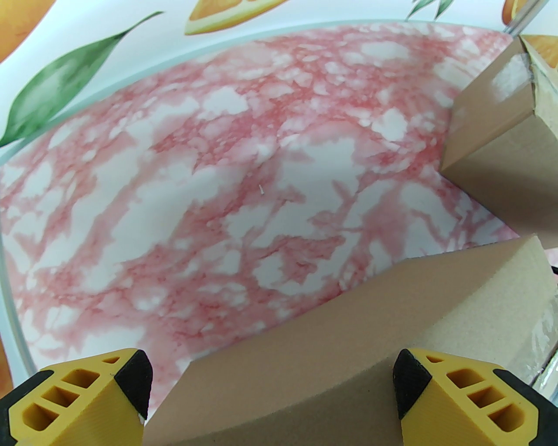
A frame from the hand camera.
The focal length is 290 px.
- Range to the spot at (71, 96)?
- 286 mm
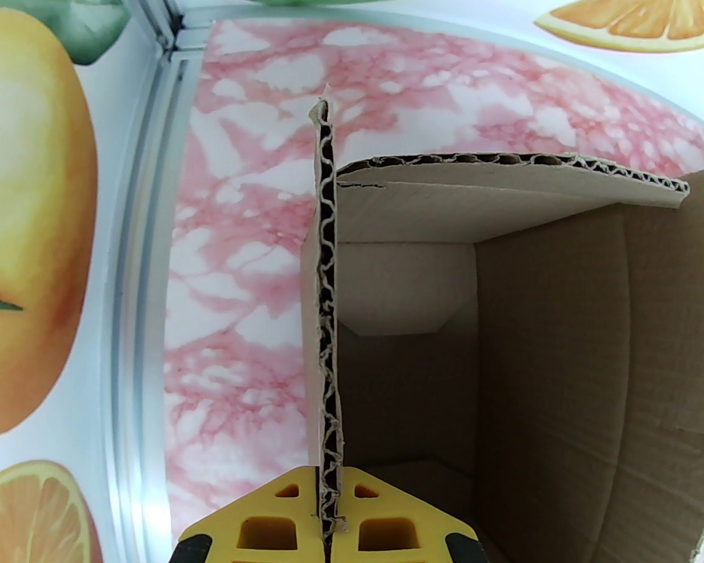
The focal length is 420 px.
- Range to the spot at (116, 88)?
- 304 mm
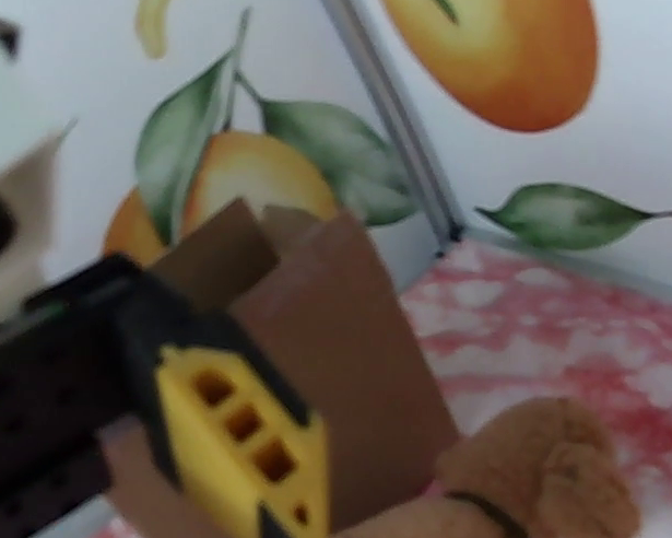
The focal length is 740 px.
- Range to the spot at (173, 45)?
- 686 mm
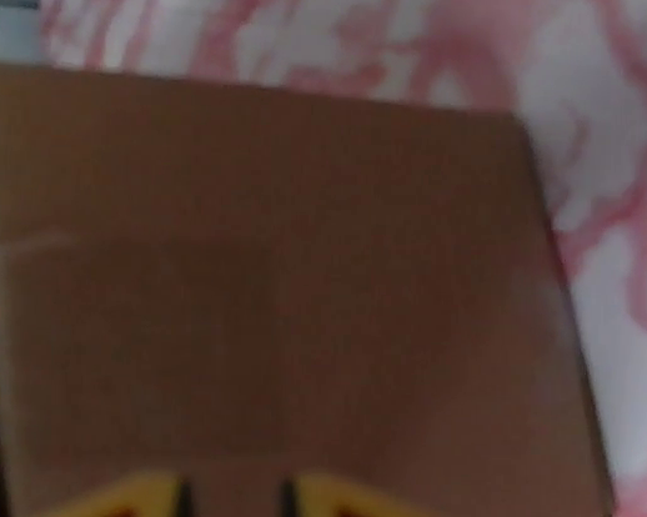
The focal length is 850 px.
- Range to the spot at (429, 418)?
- 196 mm
